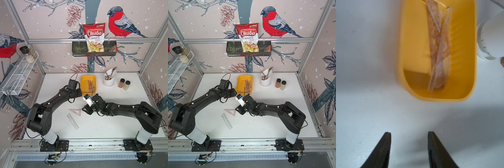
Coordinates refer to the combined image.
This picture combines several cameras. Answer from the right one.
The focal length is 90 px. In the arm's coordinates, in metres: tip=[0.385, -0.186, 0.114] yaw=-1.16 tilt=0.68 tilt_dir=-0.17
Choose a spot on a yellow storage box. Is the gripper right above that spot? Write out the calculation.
Yellow storage box: at (464, 58)
Where the gripper would land: (389, 113)
Error right in the picture ≈ 0.159 m
Error up in the picture ≈ 0.112 m
Picture right, in the arm's axes = (cos(yaw), sin(yaw)) = (cos(-1.16), sin(-1.16)) = (0.399, -0.917)
Picture up, in the arm's axes = (-sin(yaw), cos(yaw)) = (0.917, 0.399)
Move = error right × picture right + error up × picture up = 0.159 × (0.399, -0.917) + 0.112 × (0.917, 0.399) = (0.166, -0.101) m
Goal = tip + move = (0.385, -0.186) + (0.166, -0.101) = (0.551, -0.287) m
Length of the move = √(0.166² + (-0.101)²) = 0.194 m
Lined up (within 0.02 m)? 0.194 ≥ 0.02, so no
